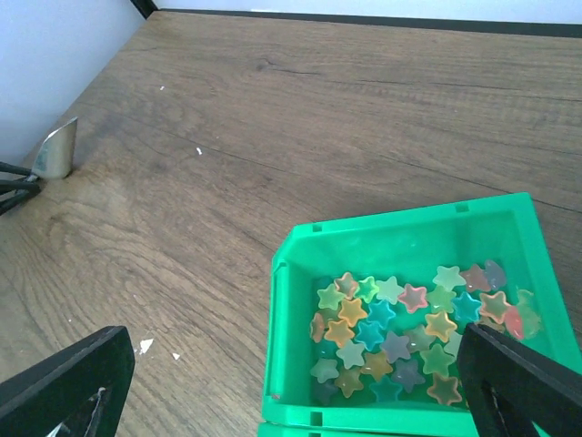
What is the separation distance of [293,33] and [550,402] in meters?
0.52

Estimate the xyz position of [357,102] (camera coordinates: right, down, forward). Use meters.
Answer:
(0.074, -0.125, 0.382)

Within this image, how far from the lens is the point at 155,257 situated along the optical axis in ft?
1.30

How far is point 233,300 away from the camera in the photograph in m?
0.33

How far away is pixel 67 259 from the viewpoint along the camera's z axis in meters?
0.45

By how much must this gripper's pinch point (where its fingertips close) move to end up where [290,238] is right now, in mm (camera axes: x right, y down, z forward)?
(-1, -21, 155)

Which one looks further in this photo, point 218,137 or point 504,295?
point 218,137

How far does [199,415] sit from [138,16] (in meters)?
0.80

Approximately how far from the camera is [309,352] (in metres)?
0.27

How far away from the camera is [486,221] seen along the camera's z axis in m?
0.21

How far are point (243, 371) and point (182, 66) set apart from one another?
47.9 cm

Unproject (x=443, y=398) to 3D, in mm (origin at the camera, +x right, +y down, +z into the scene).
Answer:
(99, 115, 225)

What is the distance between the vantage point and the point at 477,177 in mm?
292

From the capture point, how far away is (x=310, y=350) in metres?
0.27

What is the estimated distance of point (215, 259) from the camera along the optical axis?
360 mm

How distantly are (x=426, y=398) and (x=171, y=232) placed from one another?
0.30 m

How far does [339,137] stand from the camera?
37.0cm

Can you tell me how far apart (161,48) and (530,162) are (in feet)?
1.96

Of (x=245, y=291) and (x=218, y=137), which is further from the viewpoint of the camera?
(x=218, y=137)

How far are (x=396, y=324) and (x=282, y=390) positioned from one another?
0.310 ft

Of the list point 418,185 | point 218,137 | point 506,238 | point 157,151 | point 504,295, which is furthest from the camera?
point 157,151

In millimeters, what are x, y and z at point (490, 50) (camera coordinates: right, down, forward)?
(198, -165, 345)

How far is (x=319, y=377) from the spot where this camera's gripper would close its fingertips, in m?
0.18

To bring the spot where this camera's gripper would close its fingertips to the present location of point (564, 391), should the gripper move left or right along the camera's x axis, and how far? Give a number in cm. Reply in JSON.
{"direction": "right", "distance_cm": 4.5}

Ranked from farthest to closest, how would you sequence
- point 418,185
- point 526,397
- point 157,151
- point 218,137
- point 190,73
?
point 190,73, point 157,151, point 218,137, point 418,185, point 526,397

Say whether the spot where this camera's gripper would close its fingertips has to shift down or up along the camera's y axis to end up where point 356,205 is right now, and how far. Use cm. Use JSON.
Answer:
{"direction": "up", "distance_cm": 4.6}
